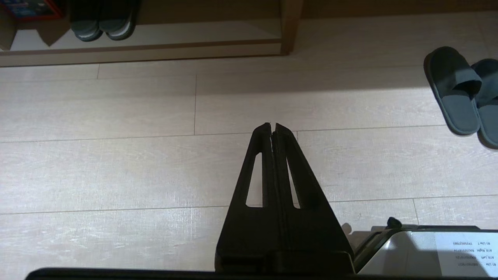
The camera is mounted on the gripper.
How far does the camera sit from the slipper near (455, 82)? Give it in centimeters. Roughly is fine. 68 cm
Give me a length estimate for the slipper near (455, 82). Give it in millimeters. 262 mm
